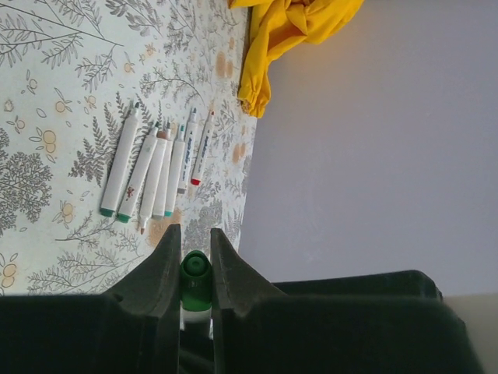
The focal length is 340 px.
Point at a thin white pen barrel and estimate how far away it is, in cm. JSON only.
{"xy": [159, 149], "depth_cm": 36.1}
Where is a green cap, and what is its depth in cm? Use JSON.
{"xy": [196, 266], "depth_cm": 11.5}
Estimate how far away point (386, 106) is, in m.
0.674
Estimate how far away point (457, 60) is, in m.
0.625
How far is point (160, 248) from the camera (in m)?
0.112
